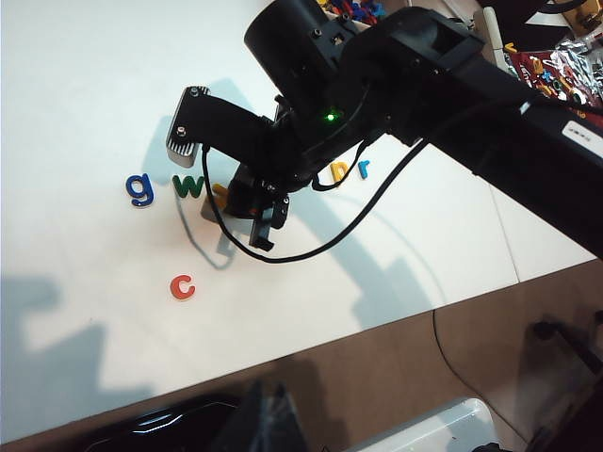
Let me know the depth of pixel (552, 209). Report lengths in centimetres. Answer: 24.0 centimetres.
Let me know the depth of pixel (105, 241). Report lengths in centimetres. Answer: 41.1 centimetres.
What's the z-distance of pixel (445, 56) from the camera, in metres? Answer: 0.243 metres.
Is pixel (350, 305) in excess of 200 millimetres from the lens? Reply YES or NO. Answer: YES.
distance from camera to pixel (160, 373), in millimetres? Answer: 404 millimetres.
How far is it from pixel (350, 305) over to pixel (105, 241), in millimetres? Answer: 274 millimetres.
